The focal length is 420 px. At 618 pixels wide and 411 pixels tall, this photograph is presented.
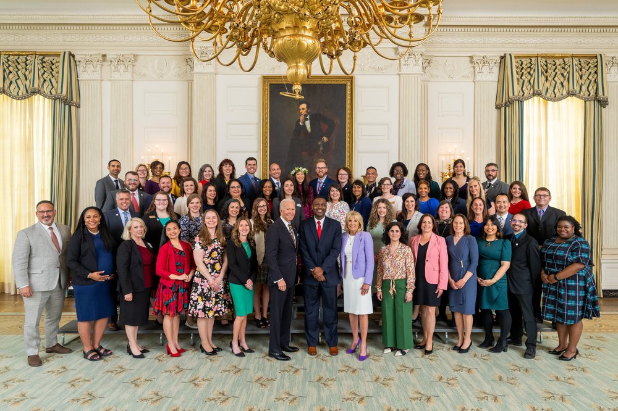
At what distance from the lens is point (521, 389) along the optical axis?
3.96m

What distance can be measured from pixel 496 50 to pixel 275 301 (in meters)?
6.58

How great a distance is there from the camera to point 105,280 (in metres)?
4.61

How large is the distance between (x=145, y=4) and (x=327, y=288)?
20.7 feet

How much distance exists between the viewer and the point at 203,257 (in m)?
4.63

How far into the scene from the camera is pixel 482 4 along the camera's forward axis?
762cm

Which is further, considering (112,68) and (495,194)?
(112,68)

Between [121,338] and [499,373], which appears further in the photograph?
[121,338]

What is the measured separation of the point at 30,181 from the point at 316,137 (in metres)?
5.43

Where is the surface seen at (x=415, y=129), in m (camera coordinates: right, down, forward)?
(1.98, -1.42, 7.89)

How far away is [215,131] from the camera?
314 inches

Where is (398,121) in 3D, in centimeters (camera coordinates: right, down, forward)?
(168, -158, 795)

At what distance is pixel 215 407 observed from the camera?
11.7 ft

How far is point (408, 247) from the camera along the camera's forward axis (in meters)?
4.76

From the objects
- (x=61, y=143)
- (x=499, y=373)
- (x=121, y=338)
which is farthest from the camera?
(x=61, y=143)

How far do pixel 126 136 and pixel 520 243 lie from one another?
22.8 feet

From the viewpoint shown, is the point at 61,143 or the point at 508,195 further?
the point at 61,143

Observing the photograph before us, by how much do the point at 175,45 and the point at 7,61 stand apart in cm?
297

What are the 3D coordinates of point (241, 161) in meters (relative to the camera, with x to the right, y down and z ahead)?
(-1.28, -0.84, 8.05)

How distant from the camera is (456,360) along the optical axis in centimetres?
463

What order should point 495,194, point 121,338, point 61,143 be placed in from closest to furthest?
point 121,338 → point 495,194 → point 61,143

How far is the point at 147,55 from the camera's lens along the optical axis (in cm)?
814

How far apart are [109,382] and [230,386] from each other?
1164 millimetres
